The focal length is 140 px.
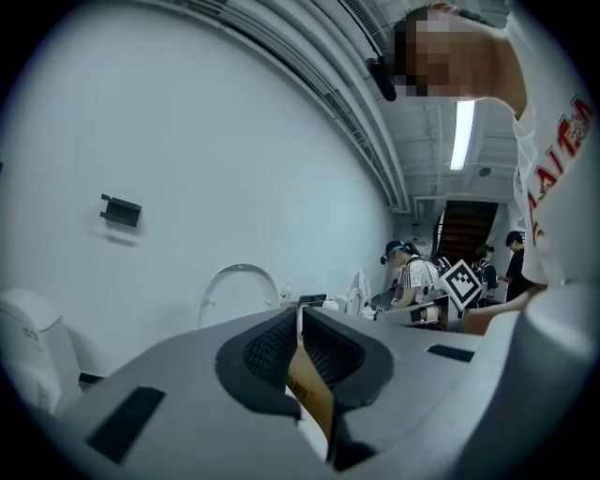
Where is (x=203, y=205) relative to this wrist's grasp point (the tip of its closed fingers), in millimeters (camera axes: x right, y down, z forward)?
(-476, -223, 502)

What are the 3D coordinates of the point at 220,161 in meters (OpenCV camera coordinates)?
(-0.412, -0.414, 0.635)

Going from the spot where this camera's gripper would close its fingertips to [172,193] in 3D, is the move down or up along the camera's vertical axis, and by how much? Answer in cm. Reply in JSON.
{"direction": "up", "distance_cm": 26.7}

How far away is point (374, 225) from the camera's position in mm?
2172

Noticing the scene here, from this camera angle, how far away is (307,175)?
3.488 ft

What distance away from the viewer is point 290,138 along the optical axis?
3.021ft

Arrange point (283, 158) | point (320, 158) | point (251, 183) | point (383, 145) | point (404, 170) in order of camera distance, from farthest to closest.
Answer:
point (404, 170) > point (383, 145) > point (320, 158) > point (283, 158) > point (251, 183)

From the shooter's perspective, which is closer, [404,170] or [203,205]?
[203,205]

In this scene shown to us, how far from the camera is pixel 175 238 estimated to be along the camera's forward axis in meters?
0.536

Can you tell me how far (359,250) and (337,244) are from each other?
1.895 ft

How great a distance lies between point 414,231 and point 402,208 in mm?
1028

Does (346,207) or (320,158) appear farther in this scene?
(346,207)

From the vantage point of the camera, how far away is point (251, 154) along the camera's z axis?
29.36 inches

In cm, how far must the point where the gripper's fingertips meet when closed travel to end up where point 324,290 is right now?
130.7

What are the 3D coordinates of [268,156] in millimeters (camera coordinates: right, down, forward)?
(-194, -542, 823)

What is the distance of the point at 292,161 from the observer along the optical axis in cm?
95.8

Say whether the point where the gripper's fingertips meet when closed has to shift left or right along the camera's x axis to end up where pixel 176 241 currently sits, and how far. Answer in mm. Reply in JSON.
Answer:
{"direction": "left", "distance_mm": 578}

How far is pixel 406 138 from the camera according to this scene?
4.449 feet

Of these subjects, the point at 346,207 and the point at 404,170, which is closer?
the point at 346,207

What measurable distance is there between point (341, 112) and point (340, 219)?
3.907ft

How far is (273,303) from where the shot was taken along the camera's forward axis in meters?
0.626

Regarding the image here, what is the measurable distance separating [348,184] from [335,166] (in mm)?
299

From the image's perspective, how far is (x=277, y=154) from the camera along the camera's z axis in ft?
2.834

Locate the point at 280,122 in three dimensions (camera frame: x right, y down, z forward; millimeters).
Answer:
(-131, -858, 849)

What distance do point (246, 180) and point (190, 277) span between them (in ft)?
1.957

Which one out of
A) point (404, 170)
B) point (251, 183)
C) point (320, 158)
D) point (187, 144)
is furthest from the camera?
point (404, 170)

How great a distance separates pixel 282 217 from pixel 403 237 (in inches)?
149.04
